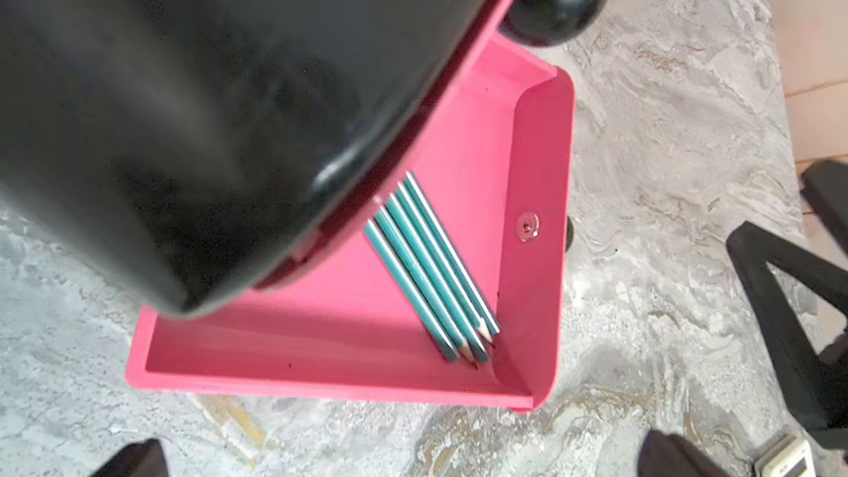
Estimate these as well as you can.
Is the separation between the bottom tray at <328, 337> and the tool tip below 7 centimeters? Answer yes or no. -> no
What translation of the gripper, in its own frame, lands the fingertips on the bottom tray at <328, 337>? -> left: 3.5 centimeters, then down: 8.4 centimeters, then forward: 11.5 centimeters
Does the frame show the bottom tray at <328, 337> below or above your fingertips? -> above
